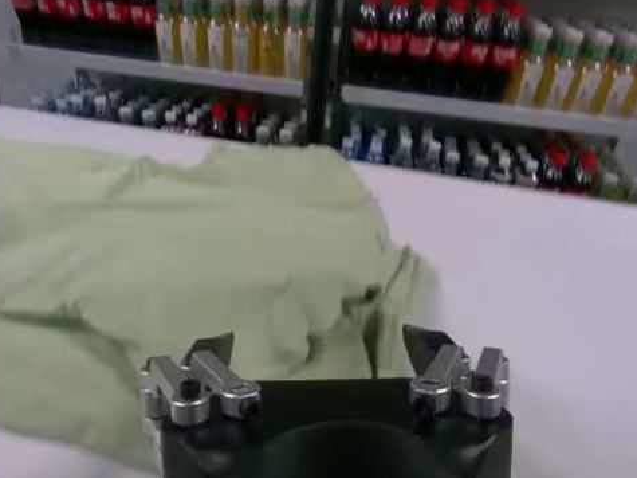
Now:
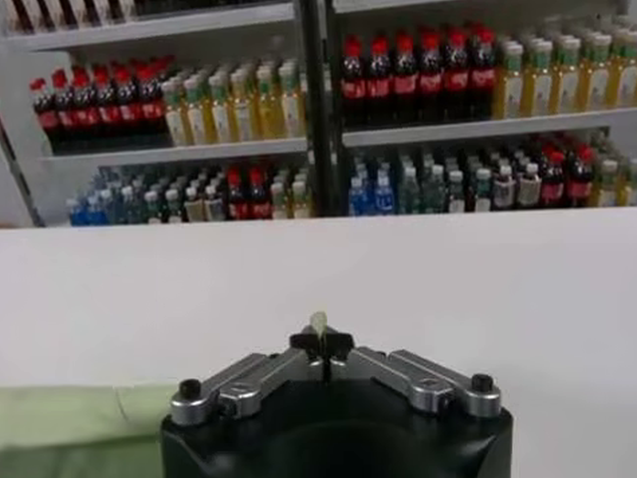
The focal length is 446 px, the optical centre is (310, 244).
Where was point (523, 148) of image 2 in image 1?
[527, 143]
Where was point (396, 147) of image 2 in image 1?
[397, 114]
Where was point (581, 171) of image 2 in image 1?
[580, 178]
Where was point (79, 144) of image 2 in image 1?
[55, 36]
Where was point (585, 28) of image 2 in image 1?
[620, 27]
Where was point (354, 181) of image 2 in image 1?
[346, 141]
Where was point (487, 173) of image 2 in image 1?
[485, 161]
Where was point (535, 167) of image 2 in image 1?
[535, 164]
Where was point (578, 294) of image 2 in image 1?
[572, 287]
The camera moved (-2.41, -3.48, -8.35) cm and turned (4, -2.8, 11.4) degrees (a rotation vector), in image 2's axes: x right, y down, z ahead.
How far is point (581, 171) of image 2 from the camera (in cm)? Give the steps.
In image 1: (580, 178)
Lens distortion: small
With the camera's turn undone = (580, 178) rotated by (-4, 2.8, -11.4) degrees = (591, 153)
Parallax in y = 153 - 171 = -18 px
Pixels from centre = 153 - 244 = -91 px
Depth = (focal length × move down - pixels from centre × move ahead) / parallax = (446 × (-3.48) - (-91) × (-8.35)) / (-18) = (-1552.08 - 759.85) / (-18) = -2311.93 / (-18) = 128.4 cm
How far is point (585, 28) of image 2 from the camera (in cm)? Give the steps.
In image 1: (620, 27)
Lens distortion: small
With the camera's turn undone = (620, 27) rotated by (-4, 2.8, -11.4) degrees = (595, 0)
Parallax in y = 0 - 28 = -28 px
Pixels from centre = 0 - 244 = -244 px
Depth = (focal length × move down - pixels from centre × move ahead) / parallax = (446 × (-3.48) - (-244) × (-8.35)) / (-28) = (-1552.08 - 2037.4) / (-28) = -3589.48 / (-28) = 128.2 cm
